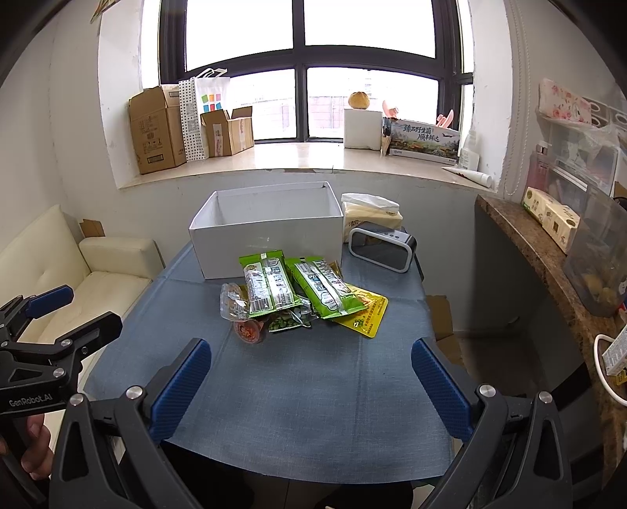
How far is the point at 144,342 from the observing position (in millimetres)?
340

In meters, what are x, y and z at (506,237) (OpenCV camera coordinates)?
(0.709, -0.121, 0.647)

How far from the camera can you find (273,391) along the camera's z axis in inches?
11.41

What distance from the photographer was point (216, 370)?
31.2cm

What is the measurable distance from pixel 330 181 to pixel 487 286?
2.456ft

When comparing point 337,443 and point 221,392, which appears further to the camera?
point 221,392

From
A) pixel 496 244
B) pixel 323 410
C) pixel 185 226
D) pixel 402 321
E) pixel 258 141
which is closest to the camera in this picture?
pixel 323 410

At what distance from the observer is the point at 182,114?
30.41 inches

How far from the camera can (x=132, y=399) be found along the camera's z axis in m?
0.059

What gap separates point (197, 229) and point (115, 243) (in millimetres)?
847

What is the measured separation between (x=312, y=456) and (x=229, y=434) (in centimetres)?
10.5

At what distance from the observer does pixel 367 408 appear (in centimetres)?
26.6

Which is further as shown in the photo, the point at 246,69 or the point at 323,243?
the point at 246,69

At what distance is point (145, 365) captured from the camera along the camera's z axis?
30.4 centimetres

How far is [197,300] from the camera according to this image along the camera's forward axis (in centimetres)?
42.3

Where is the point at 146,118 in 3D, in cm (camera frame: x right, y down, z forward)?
(-69.6, -65.2, 70.0)

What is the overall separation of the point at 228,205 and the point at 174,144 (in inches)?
22.08

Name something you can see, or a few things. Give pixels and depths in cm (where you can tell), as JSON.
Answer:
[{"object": "yellow pouch", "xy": [364, 317], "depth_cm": 37.5}, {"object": "black speaker", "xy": [382, 249], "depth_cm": 46.6}, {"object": "tissue pack", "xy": [370, 213], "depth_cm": 51.5}, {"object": "cluttered counter", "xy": [548, 255]}, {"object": "empty white box", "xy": [267, 231], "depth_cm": 41.9}]
